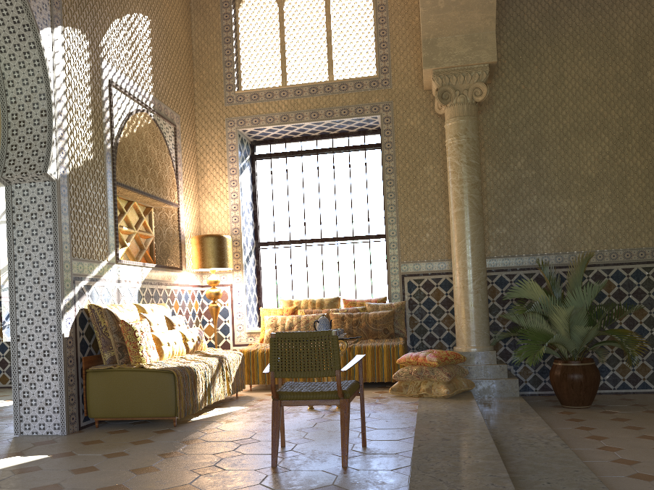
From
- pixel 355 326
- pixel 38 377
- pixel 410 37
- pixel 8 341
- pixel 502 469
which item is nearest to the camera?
pixel 502 469

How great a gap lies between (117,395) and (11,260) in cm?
211

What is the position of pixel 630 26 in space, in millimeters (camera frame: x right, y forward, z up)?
(5335, 11759, 3830)

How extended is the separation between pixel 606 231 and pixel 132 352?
8355 millimetres

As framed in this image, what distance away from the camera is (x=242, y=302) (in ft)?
40.9

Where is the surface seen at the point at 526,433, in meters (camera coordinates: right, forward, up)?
(2.34, 7.44, -2.22)

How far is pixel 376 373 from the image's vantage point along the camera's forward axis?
1061 cm

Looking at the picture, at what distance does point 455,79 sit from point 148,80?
16.9 feet

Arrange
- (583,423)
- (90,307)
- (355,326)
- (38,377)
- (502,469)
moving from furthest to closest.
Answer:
(355,326), (583,423), (90,307), (38,377), (502,469)

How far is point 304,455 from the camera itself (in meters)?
5.99

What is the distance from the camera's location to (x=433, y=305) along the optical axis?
11.9 metres

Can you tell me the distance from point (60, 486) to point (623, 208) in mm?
10113

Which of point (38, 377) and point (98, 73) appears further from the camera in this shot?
point (98, 73)

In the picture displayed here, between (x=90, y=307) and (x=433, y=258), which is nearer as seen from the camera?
(x=90, y=307)

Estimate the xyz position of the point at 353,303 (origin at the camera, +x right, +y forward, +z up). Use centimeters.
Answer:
(50, 1194, -110)

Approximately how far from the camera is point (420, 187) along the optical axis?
39.7 feet

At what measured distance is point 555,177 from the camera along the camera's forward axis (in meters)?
11.7

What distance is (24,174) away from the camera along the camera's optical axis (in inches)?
303

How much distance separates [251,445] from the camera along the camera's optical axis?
6.56 m

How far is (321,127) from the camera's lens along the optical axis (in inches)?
509

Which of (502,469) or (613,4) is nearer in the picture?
(502,469)

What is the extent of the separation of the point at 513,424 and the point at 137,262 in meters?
5.92

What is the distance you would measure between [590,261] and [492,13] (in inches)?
180
